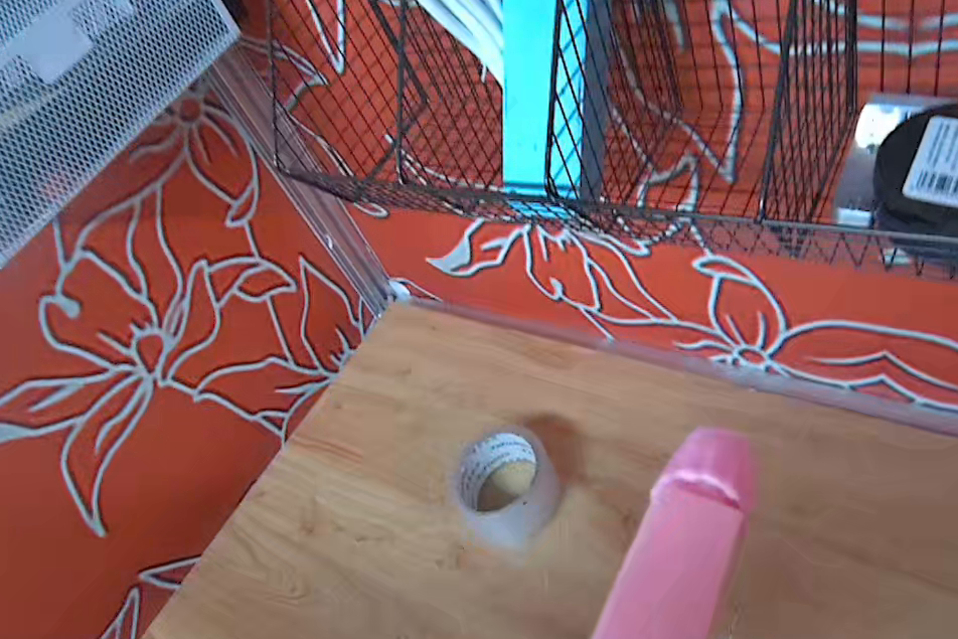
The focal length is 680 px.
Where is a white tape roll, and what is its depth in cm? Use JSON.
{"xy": [503, 476], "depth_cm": 64.9}
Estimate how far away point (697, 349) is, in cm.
67.4
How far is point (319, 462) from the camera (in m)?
0.75
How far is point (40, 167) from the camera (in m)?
0.46
